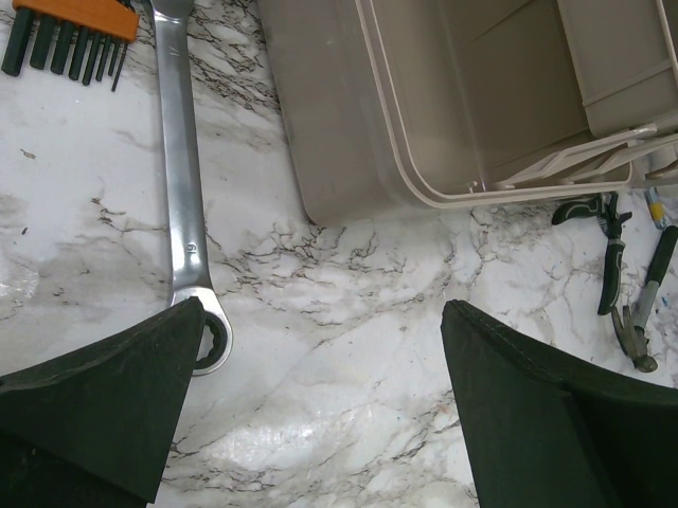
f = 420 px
Between pixel 524,278 and pixel 175,19, which is at greater depth?

pixel 524,278

Between pixel 394,113 and pixel 59,171, which is at greater depth?

pixel 59,171

Between pixel 277,367 and pixel 426,286, which is at greater depth?

pixel 426,286

